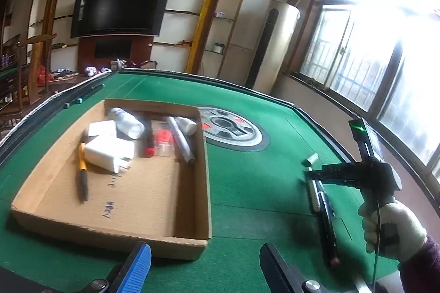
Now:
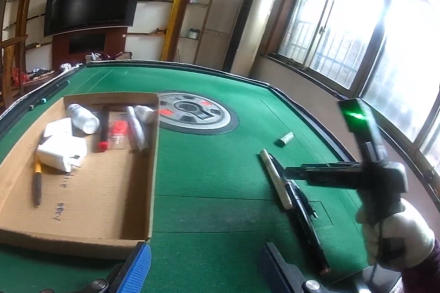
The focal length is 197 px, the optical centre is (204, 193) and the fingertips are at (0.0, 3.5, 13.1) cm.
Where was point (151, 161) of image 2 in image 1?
[201, 169]
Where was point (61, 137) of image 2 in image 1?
[109, 138]
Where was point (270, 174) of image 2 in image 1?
[300, 192]
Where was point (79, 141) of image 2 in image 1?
[128, 144]
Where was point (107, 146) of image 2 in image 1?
[153, 153]
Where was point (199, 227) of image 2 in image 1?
[242, 234]
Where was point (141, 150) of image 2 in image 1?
[187, 160]
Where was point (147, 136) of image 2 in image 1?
[191, 148]
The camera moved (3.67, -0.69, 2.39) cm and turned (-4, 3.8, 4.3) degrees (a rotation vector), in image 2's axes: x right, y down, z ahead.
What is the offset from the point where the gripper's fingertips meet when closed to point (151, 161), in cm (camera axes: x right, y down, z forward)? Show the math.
In image 1: (201, 169)
Lens distortion: small
Without the rotation = (201, 169) rotated by (4, -3.8, -4.3) degrees = (185, 156)
Disparity in x = 185 - 151 = 34 px
Pixels from centre = 185 - 204 = -19 px
Depth = (focal length × move right - pixels from centre × move ahead) / disparity = (197 × 3.67 - (-19) × 2.39) / 34 = (722.99 - (-45.41)) / 34 = 768.4 / 34 = 22.6 cm
Right of the camera ≈ -6.4 cm
Down from the camera ≈ -3.8 cm
From the fingertips = (right, down, depth) - fingertips = (-6.4, -3.8, 22.6) - (0.0, 3.5, 13.1) = (-6.4, -7.3, 9.5) cm
Is that point where the fingertips would close? no
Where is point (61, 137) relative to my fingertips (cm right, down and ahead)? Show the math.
In image 1: (109, 138)
Lens distortion: too large to triangulate
Depth by eye ≈ 20.8 cm
Right of the camera ≈ -19.5 cm
Down from the camera ≈ -7.6 cm
From the fingertips = (right, down, depth) - fingertips = (-19.5, -7.6, 20.8) - (0.0, 3.5, 13.1) = (-19.5, -11.1, 7.7) cm
Is that point where the fingertips would close? no
